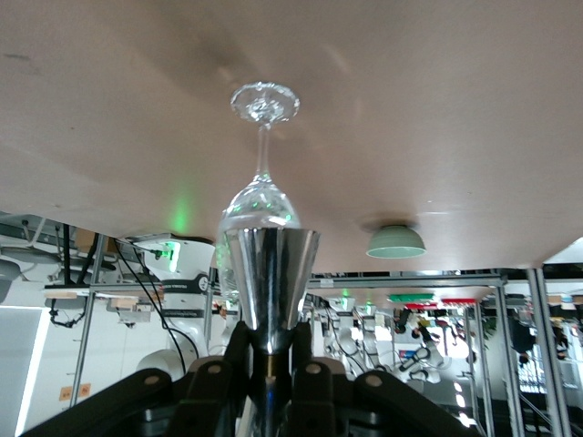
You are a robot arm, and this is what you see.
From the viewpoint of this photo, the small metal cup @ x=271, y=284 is 5 inches away.
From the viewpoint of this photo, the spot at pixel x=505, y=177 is 21 inches away.
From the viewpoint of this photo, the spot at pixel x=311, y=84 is 13 inches away.
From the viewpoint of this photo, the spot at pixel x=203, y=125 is 16 inches away.
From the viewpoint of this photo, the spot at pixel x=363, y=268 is 55 inches away.
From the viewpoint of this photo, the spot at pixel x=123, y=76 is 13 inches away.
